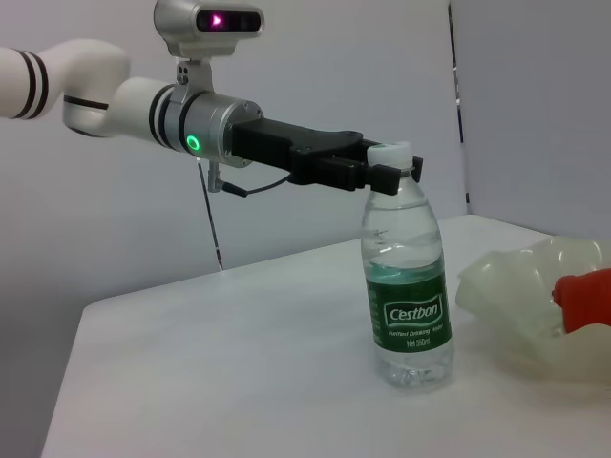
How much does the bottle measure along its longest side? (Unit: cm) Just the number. 18.4
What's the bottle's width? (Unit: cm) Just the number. 5.8
